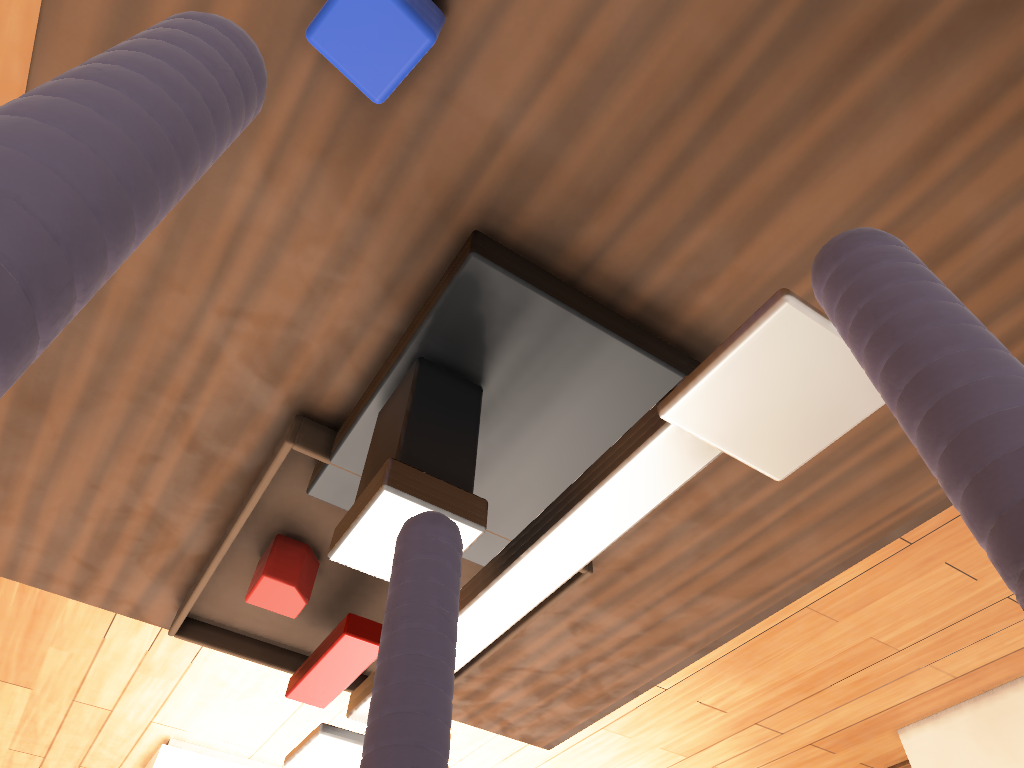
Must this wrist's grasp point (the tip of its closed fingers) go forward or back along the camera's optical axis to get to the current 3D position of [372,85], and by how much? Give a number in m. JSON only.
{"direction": "forward", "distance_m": 0.088}

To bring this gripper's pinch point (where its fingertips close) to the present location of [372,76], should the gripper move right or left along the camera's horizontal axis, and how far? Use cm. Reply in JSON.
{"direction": "left", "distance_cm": 4.5}

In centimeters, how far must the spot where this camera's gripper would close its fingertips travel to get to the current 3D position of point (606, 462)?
11.0

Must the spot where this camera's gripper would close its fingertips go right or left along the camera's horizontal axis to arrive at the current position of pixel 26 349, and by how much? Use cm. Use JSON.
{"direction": "left", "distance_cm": 3.7}

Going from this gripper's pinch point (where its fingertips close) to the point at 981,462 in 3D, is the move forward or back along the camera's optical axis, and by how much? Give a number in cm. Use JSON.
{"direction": "back", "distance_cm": 5.8}

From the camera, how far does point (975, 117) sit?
0.261 m

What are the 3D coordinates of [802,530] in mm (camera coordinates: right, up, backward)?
(177, -89, -417)

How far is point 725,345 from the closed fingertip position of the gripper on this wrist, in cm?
7.2

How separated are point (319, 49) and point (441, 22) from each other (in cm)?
4.3

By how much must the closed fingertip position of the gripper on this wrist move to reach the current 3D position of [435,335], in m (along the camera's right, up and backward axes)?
(-0.033, 0.008, -0.165)

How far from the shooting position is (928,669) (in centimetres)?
203.7

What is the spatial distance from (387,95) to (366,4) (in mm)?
28

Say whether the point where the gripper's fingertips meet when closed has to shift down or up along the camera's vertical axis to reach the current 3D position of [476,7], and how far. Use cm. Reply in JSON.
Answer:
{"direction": "up", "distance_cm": 11.9}

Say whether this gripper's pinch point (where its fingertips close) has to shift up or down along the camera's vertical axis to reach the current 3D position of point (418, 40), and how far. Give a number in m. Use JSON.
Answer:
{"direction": "up", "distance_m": 0.096}

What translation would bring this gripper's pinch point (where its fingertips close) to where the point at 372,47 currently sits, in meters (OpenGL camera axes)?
(-0.044, 0.095, -0.081)

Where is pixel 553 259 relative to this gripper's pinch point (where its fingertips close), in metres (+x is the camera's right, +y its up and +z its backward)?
(0.019, 0.041, -0.164)

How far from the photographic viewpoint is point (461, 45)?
0.819ft

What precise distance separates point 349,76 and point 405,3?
3.0cm

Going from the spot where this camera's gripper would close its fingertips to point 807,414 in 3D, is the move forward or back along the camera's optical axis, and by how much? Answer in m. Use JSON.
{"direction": "forward", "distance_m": 0.054}

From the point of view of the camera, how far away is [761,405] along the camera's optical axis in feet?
0.631
